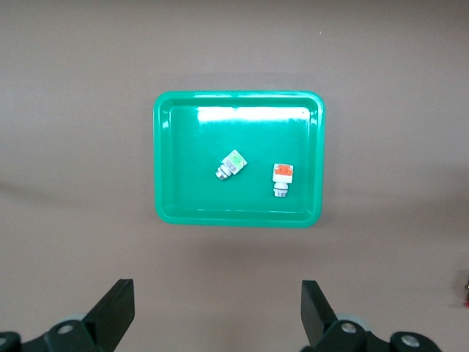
[request] I'd like to know the width of the green tray. (Unit: m) Digits only.
[reply] 0.336
[request] Give an estimate of the distance between the orange block at [281, 177] and the green block at [234, 163]. (Unit: m) Digits only.
[reply] 0.095
